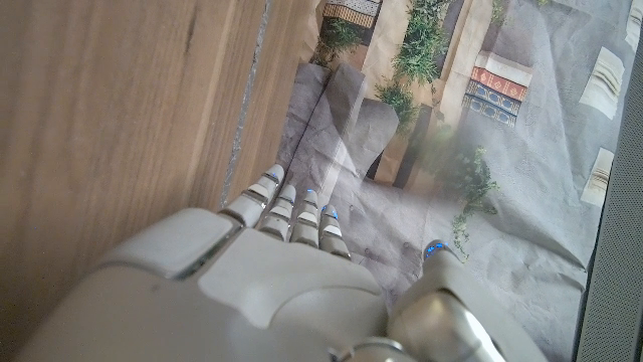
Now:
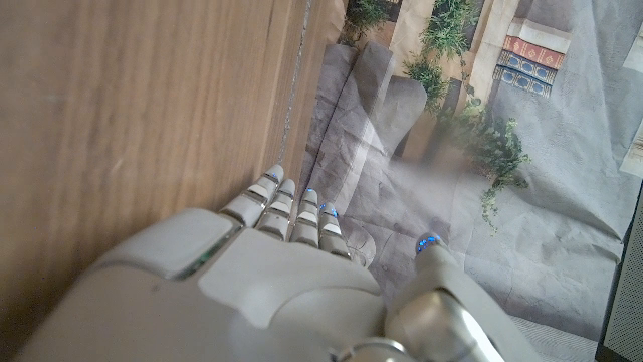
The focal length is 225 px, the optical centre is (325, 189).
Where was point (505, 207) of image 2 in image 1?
[476, 233]
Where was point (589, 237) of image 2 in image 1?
[555, 265]
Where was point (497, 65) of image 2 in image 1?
[466, 94]
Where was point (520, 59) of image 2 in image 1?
[487, 89]
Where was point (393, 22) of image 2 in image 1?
[365, 46]
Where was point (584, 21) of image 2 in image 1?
[543, 58]
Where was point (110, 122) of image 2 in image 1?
out of view
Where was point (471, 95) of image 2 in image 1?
[441, 121]
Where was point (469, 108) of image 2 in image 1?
[440, 133]
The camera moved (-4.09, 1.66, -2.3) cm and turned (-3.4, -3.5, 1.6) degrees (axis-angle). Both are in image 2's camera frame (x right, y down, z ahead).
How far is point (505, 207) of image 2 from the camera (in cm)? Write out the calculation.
Same point in image 1: (476, 233)
Lens distortion: small
Without the rotation = (476, 233) rotated by (3.4, 3.5, -1.6) degrees = (496, 216)
Parallax in x = 496 - 505 = -9 px, too small to triangulate
Estimated depth ~ 57.4 cm
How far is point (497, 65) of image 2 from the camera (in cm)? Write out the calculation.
Same point in image 1: (466, 94)
Lens distortion: small, but non-square pixels can throw off triangulation
Estimated depth ~ 52.6 cm
